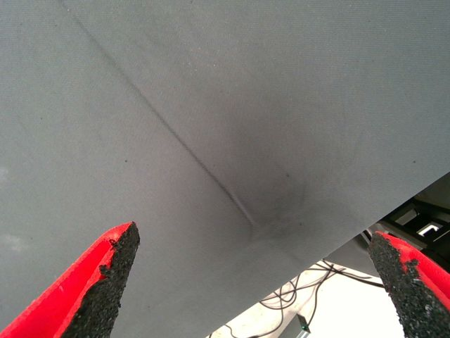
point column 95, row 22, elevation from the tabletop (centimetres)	0.0
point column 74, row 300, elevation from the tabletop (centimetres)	14.7
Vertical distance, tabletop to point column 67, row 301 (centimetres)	14.8
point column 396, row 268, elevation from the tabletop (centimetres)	13.5
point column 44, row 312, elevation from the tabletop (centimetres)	15.2
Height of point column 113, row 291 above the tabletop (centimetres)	13.5
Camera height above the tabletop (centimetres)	20.5
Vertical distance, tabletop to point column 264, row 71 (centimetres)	0.0
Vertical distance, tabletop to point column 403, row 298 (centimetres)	13.9
